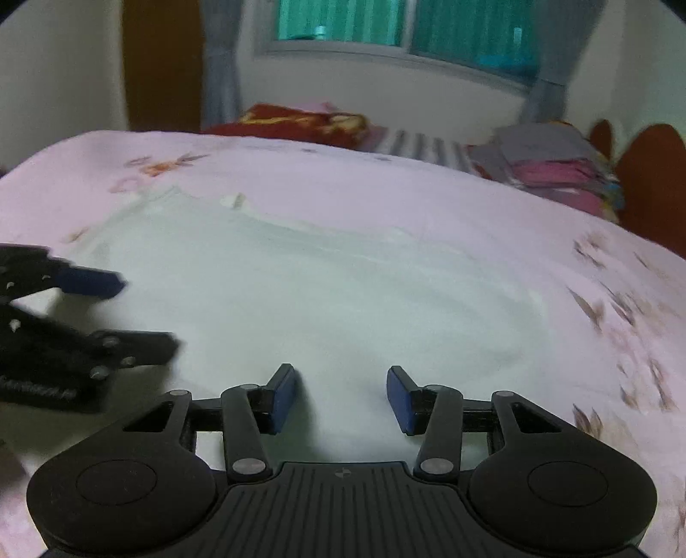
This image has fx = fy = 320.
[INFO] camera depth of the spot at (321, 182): 33.7 cm.
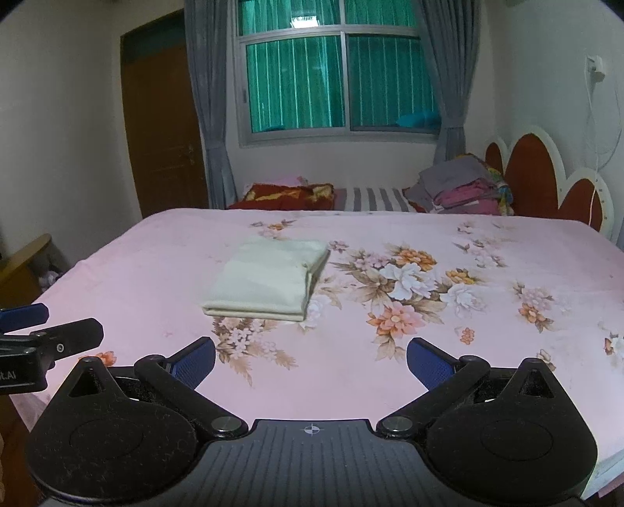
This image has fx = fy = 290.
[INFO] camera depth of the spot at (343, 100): 197.9 cm.
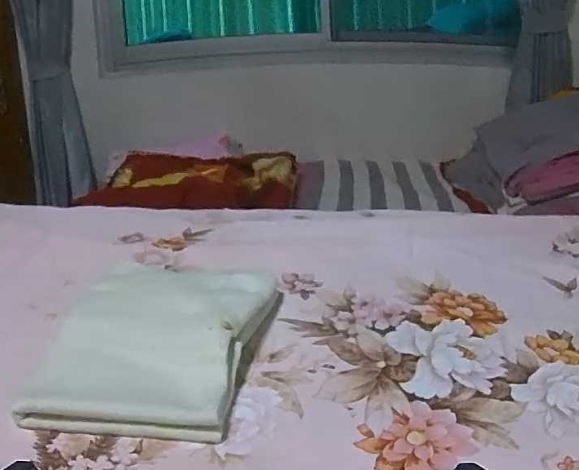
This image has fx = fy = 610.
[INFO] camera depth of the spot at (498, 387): 49.9 cm.
